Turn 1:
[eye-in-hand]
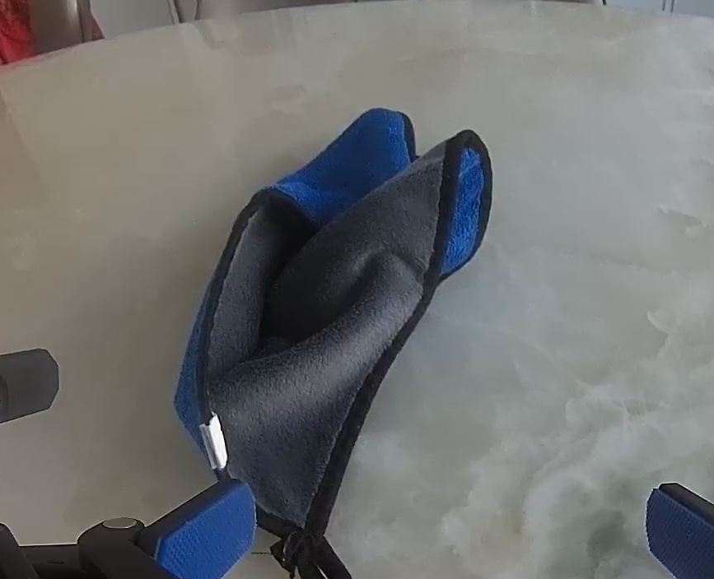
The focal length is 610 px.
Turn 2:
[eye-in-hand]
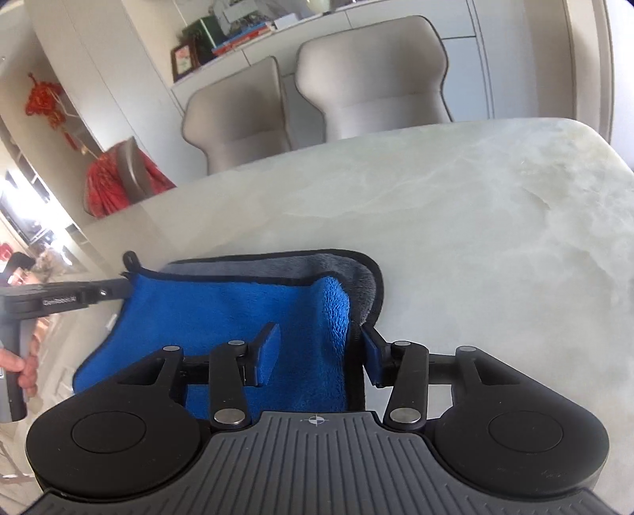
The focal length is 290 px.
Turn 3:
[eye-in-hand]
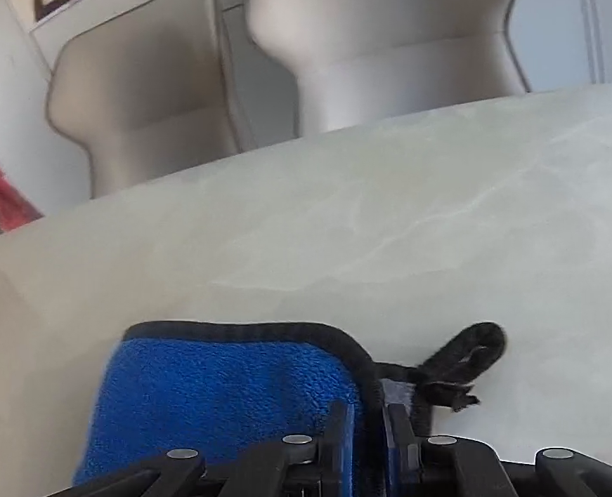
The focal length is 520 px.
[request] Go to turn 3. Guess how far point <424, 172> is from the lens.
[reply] 30.2 centimetres
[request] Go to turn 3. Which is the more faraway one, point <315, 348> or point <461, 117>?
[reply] point <461, 117>
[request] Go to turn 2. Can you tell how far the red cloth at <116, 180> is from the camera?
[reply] 99.3 centimetres
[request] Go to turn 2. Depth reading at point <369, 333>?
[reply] 12.1 centimetres
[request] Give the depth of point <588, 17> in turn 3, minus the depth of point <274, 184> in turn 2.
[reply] 52.7 centimetres
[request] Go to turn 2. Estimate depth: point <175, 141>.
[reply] 128.7 centimetres
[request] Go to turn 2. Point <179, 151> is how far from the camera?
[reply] 133.1 centimetres
